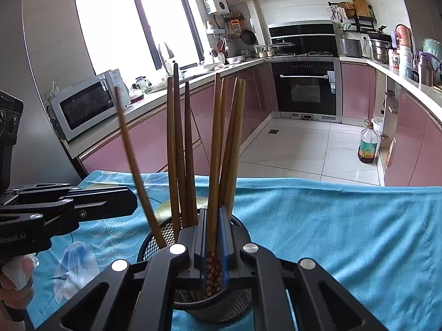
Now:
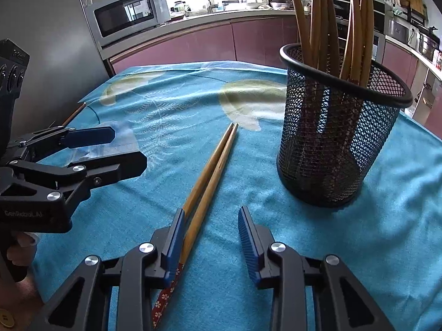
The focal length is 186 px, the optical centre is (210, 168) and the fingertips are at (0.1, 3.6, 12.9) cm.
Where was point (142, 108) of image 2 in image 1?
[100, 233]
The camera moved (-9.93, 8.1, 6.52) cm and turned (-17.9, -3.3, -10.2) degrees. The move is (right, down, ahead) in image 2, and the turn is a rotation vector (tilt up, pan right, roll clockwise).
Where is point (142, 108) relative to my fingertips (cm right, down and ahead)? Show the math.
In image 1: (100, 233)
Lens distortion: too large to triangulate
Estimated depth ≈ 26.3 cm
Right of the camera ≈ -10.5 cm
Down from the camera ≈ -9.2 cm
From the fingertips = (right, down, depth) - fingertips = (-10.5, -9.2, 26.3) - (0.1, 3.6, 12.9) = (-10.6, -12.8, 13.4) cm
Is that point where the fingertips would close? no
